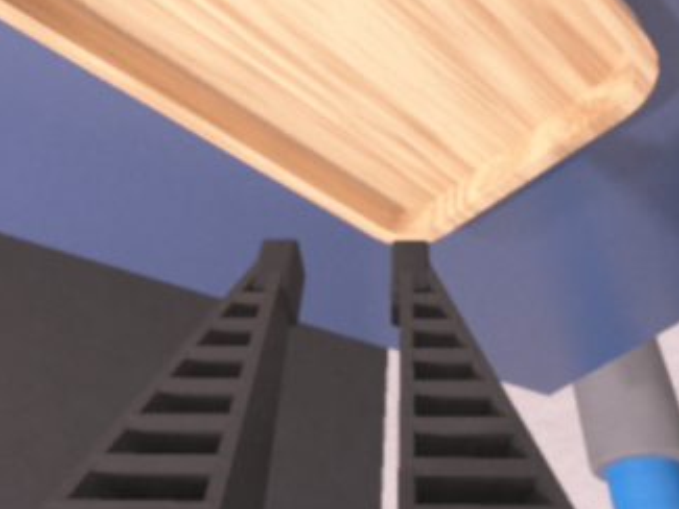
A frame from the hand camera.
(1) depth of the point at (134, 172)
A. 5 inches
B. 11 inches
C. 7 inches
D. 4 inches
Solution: B
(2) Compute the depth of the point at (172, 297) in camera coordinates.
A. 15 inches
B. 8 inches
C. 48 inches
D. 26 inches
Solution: D
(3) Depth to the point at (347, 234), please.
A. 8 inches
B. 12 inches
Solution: B
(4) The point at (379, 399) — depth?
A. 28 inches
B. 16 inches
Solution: A
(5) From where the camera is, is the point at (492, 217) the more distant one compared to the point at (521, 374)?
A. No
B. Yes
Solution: A
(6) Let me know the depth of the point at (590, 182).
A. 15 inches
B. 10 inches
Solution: B
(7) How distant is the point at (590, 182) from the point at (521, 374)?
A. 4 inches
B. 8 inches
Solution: B
